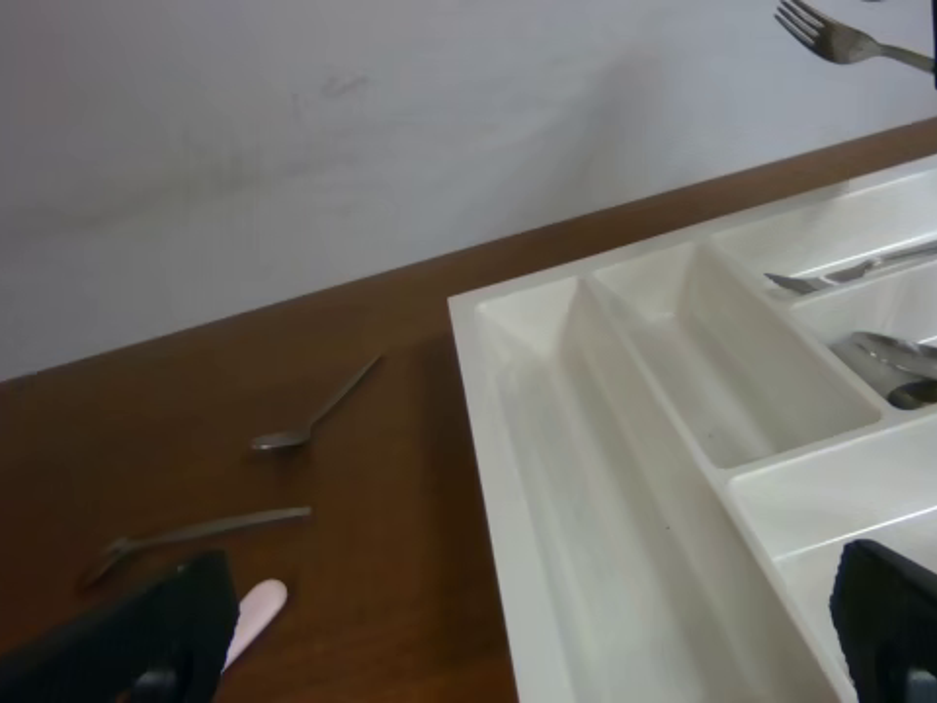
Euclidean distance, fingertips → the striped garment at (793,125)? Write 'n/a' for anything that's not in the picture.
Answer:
n/a
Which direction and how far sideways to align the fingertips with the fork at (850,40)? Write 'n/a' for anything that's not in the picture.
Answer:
Right 18.5 centimetres.
